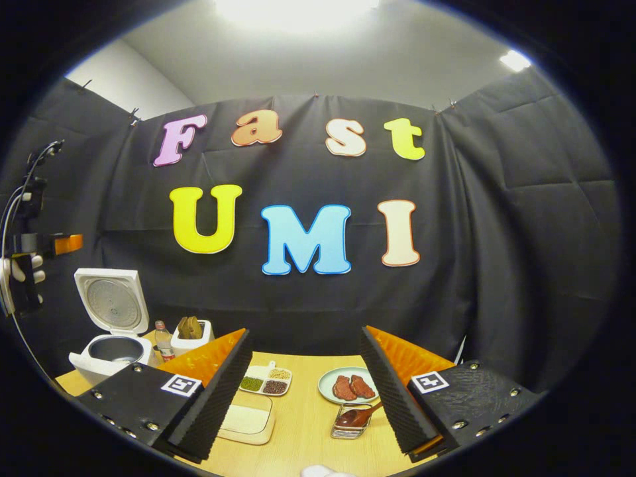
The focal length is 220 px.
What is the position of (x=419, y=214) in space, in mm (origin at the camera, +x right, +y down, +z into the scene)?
(441, -116, 844)

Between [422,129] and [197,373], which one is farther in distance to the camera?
[422,129]

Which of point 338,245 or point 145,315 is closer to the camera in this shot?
point 145,315

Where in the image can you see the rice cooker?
[111, 332]

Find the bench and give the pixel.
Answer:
(310, 431)

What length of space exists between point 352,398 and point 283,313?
1.510 ft

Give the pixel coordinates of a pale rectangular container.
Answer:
[246, 417]

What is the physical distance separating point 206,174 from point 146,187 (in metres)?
0.344

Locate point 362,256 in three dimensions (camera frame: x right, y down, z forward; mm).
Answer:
(175, 80, 814)

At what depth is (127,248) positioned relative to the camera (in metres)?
0.718

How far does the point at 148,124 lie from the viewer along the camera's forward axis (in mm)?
746

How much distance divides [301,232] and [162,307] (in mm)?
742

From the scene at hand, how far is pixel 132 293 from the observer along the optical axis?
396 mm

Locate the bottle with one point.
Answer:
(164, 340)

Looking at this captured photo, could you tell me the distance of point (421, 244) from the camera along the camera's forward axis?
82.7 centimetres

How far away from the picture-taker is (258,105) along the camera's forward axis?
0.837 meters

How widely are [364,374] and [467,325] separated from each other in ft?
1.774

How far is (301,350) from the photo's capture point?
30.07 inches

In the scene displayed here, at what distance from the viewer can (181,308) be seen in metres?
0.733

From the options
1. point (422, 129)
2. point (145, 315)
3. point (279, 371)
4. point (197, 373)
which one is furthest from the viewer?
point (422, 129)

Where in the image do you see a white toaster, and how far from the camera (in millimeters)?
(191, 340), 464 millimeters

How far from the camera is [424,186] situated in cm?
86.3
